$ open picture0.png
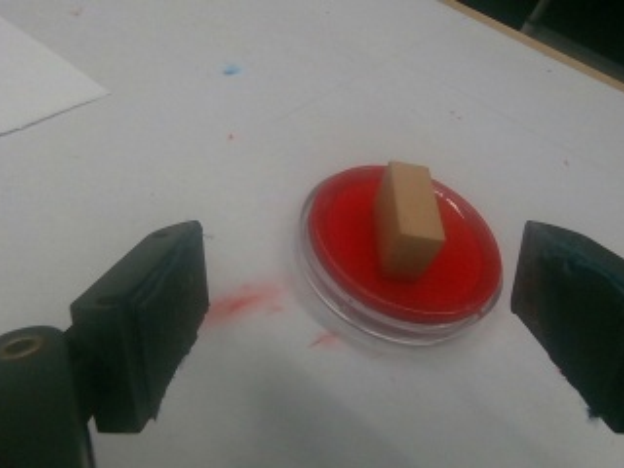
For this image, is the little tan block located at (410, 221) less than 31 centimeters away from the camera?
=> Yes
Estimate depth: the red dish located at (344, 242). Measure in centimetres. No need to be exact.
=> 15
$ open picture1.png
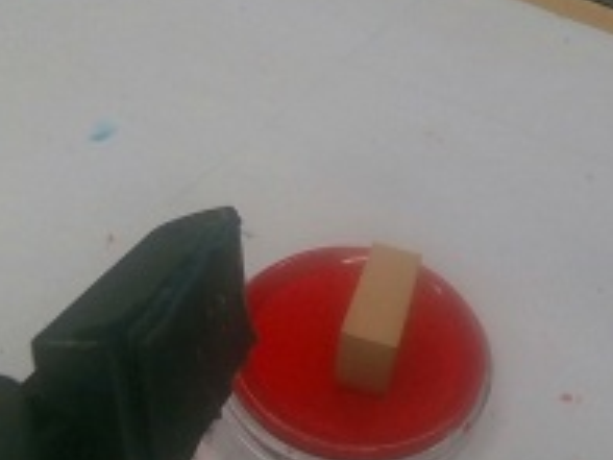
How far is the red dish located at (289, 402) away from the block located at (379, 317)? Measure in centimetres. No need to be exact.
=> 3
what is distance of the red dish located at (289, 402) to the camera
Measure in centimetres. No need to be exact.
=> 18
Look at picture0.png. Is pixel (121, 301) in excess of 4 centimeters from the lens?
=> Yes
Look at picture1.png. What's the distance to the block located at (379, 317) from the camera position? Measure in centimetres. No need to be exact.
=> 18
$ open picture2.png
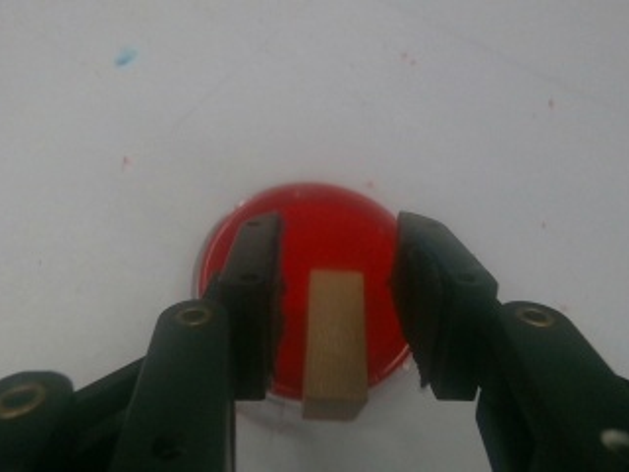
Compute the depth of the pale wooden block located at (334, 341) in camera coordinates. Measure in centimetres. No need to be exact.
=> 9
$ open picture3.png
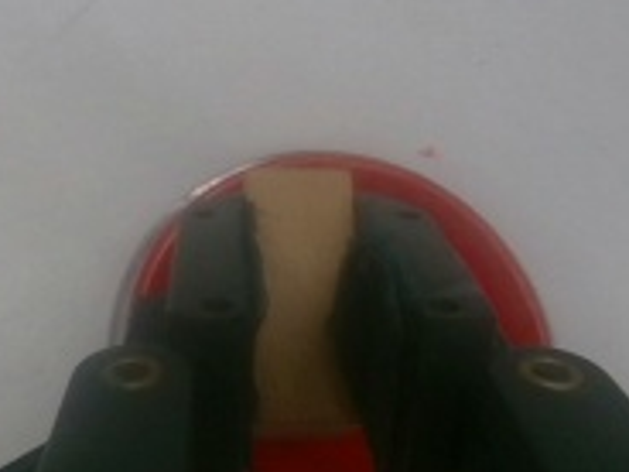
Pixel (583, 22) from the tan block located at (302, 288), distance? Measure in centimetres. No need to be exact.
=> 13
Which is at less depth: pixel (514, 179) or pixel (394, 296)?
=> pixel (394, 296)
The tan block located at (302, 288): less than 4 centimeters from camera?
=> No
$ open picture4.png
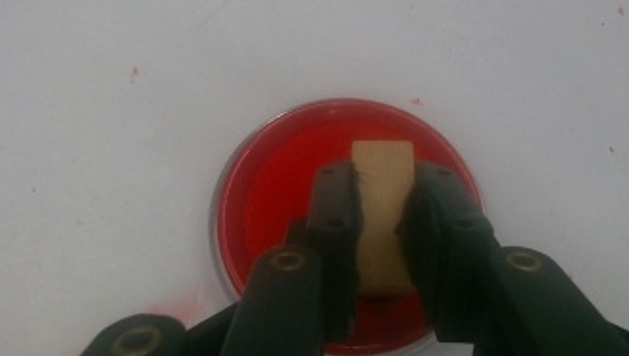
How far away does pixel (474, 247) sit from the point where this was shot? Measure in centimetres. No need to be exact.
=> 7
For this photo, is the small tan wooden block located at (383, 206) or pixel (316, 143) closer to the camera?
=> small tan wooden block located at (383, 206)
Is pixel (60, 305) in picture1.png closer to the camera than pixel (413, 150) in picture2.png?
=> No
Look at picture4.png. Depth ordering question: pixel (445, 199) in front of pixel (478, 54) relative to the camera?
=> Yes
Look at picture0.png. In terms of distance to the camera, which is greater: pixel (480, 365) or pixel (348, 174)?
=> pixel (348, 174)
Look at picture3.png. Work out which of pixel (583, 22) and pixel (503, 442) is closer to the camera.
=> pixel (503, 442)
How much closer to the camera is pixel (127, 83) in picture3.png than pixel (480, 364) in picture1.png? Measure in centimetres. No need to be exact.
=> 3
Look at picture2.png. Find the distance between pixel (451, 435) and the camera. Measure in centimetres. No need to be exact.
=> 14
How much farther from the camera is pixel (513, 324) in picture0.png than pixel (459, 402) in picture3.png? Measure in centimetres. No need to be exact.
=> 8
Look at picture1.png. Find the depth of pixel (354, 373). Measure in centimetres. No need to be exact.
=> 18
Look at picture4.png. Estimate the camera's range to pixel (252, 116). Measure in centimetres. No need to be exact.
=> 15
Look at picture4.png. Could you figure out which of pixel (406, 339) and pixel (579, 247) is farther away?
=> pixel (579, 247)
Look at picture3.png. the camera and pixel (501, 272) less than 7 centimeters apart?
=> No
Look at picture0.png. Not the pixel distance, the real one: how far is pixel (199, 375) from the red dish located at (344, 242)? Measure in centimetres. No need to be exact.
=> 6
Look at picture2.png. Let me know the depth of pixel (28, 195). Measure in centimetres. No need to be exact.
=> 16
